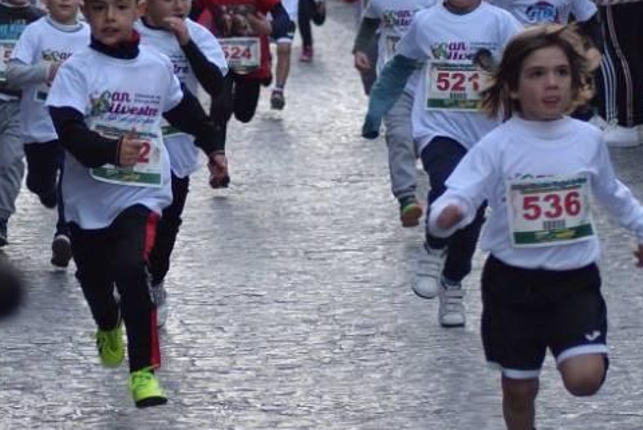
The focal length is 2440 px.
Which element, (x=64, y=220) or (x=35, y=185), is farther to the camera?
(x=35, y=185)

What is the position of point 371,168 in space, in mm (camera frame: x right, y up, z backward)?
(274, 255, -13262)

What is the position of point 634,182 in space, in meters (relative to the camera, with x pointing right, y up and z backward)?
(1.61, 0.17, -12.51)

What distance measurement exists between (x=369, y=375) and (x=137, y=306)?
0.90 m

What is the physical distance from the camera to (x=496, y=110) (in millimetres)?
6869

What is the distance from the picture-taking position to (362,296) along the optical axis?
9512 mm

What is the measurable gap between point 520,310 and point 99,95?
1.93m

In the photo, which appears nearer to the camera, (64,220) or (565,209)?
(565,209)

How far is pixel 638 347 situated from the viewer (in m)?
8.44

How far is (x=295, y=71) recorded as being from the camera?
18129mm

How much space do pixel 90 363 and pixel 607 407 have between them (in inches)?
71.4

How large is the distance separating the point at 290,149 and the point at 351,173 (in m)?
0.97

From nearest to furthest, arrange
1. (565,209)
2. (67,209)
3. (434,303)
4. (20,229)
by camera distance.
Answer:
1. (565,209)
2. (67,209)
3. (434,303)
4. (20,229)

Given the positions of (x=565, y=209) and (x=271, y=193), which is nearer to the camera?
(x=565, y=209)

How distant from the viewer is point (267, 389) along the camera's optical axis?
7.84m

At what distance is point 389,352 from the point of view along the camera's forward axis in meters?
8.41

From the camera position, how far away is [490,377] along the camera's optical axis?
794 cm

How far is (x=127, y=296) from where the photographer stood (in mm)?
7555

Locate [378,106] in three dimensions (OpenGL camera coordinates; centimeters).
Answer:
(23, 44, -980)

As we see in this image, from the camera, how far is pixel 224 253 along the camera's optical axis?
415 inches

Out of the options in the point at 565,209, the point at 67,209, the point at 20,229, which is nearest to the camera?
the point at 565,209

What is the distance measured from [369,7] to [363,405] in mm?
4590

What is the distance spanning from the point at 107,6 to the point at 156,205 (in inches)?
26.5
